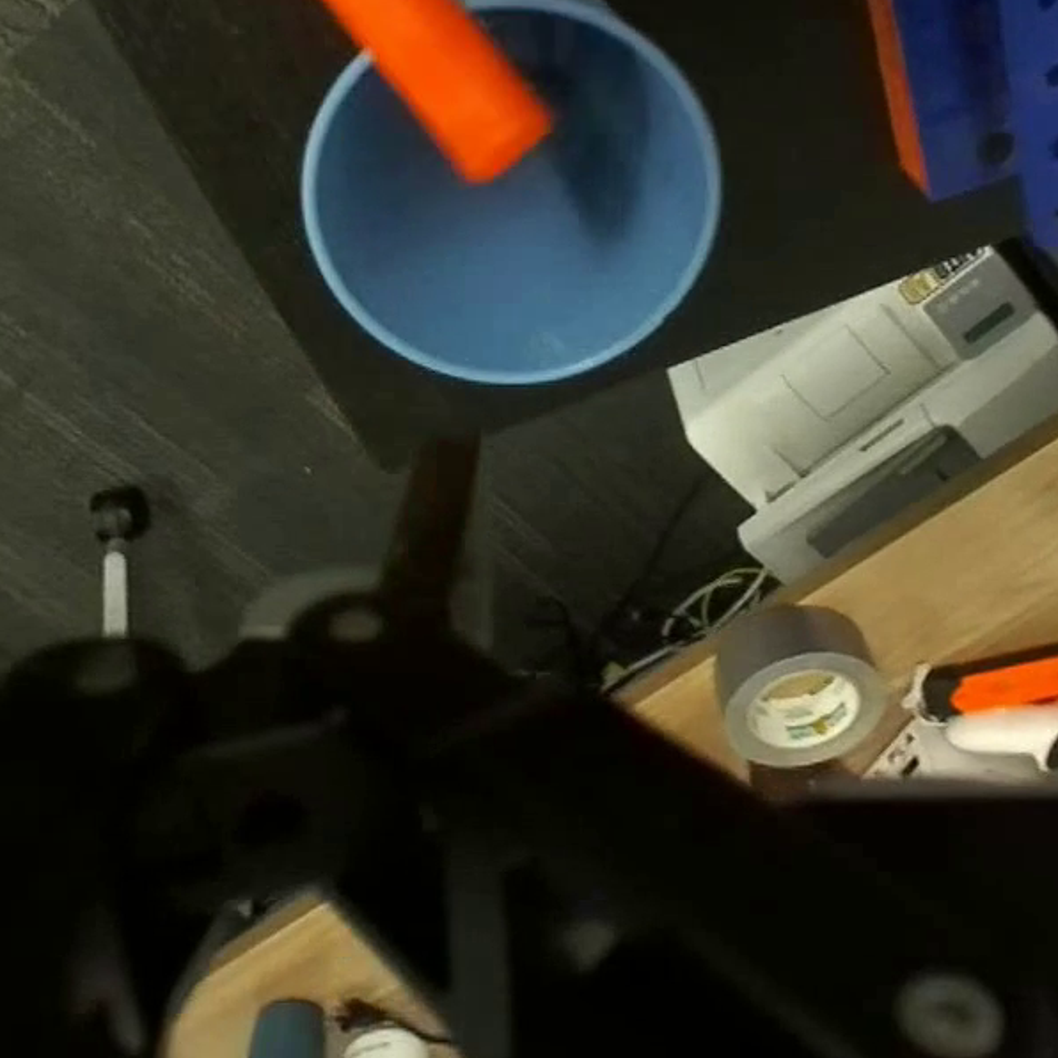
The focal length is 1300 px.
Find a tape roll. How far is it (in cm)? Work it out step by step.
Location: (797, 682)
Edge pixels: (721, 704), (868, 665)
Apparent size = √((868 − 721)² + (704 − 665)²) = 152 px
Physical size ≈ 10.7 cm
Depth = focal length × physical size ÷ apparent size = 1300 × 10.7 ÷ 152 = 91.5 cm
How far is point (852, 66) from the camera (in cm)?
42.2
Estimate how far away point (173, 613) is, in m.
1.785
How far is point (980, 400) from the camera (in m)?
1.427
